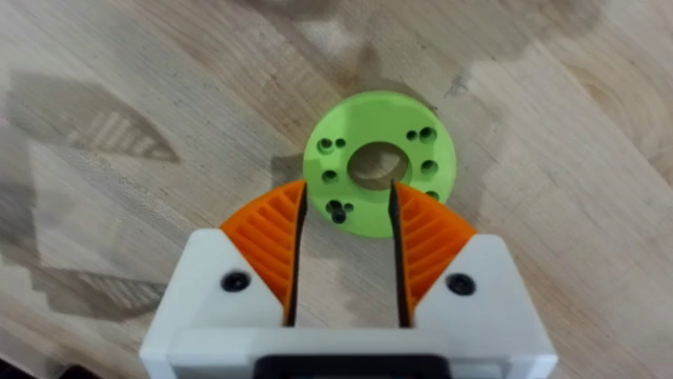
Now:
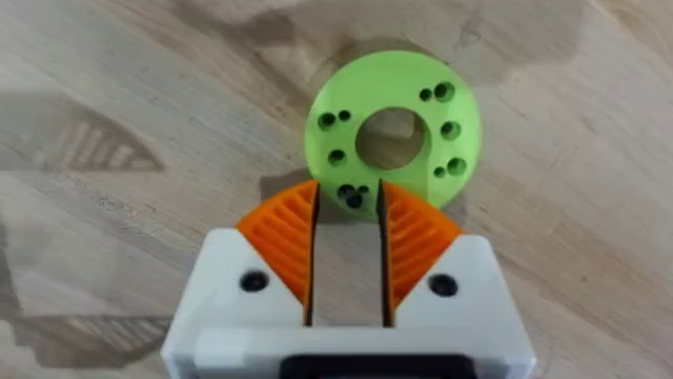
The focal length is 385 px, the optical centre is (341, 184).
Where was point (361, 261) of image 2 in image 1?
[338, 263]
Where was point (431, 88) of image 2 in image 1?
[417, 131]
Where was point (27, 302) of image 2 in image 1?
[46, 255]
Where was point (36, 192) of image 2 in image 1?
[66, 164]
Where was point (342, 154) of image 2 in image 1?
[334, 174]
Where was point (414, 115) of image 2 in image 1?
[400, 151]
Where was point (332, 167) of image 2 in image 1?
[324, 184]
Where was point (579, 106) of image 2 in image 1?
[546, 161]
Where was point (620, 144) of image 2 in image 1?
[577, 198]
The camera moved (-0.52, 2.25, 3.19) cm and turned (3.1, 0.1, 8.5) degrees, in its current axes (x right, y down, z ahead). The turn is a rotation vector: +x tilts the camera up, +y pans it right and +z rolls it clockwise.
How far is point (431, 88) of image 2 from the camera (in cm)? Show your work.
Same point in image 1: (417, 131)
Lens distortion: small
With the camera's turn undone = (417, 131) rotated by (-3.1, -0.1, -8.5) degrees = (409, 142)
Shift in y = 142 - 88 = 54 px
Pixels from centre = 142 - 184 = -42 px
Depth = (focal length · move down - pixels from centre · move ahead) / shift = (385 · 2.25 - (-42) · 3.19) / 54 = (866.25 - (-133.98)) / 54 = 1000.23 / 54 = 18.5 cm
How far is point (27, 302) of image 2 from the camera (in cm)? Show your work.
Same point in image 1: (46, 255)
Lens distortion: small
With the camera's turn undone = (46, 255) rotated by (-3.1, -0.1, -8.5) degrees = (56, 321)
Shift in x = 56 - 27 = 29 px
Pixels from centre = 56 - 341 = -285 px
Depth = (focal length · move right - pixels from centre · move ahead) / shift = (385 · (-0.52) - (-285) · 3.19) / 29 = (-200.2 - (-909.15)) / 29 = 708.95 / 29 = 24.4 cm
